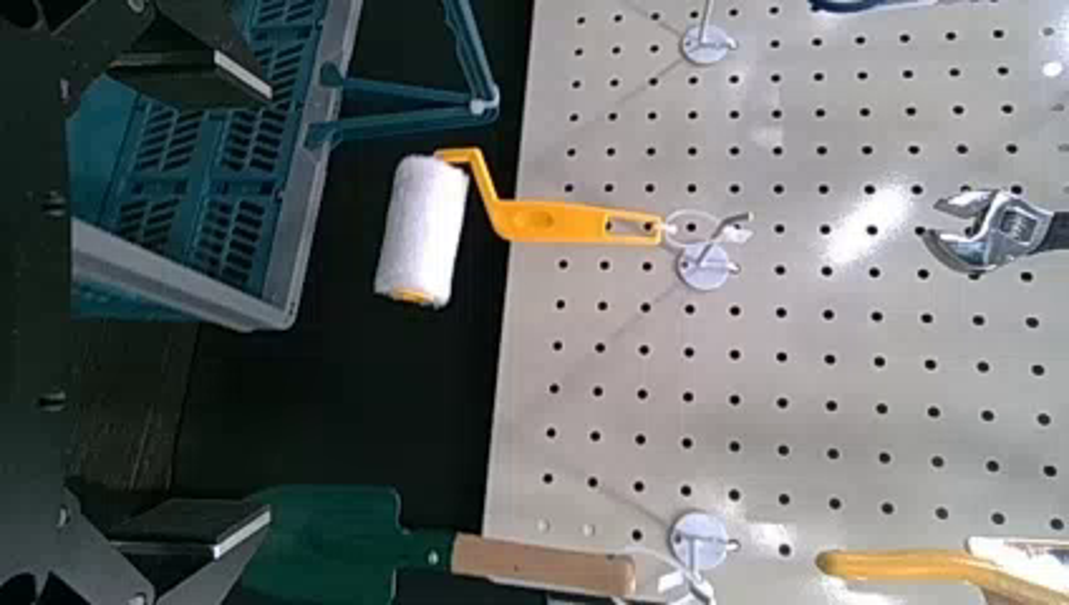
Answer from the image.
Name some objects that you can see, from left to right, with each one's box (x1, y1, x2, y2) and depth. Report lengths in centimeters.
- blue plastic basket: [71, 0, 328, 318]; 34.6 cm
- green garden trowel: [242, 487, 635, 605]; 27.1 cm
- white paint roller: [376, 156, 469, 308]; 30.6 cm
- yellow handled tool: [436, 149, 663, 247]; 30.2 cm
- white pegboard: [484, 0, 1069, 602]; 33.4 cm
- white pegboard hook: [666, 209, 754, 292]; 36.2 cm
- white pegboard hook: [671, 512, 741, 572]; 32.5 cm
- white pegboard hook: [681, 0, 739, 66]; 40.2 cm
- yellow handled tool: [817, 550, 1069, 605]; 24.5 cm

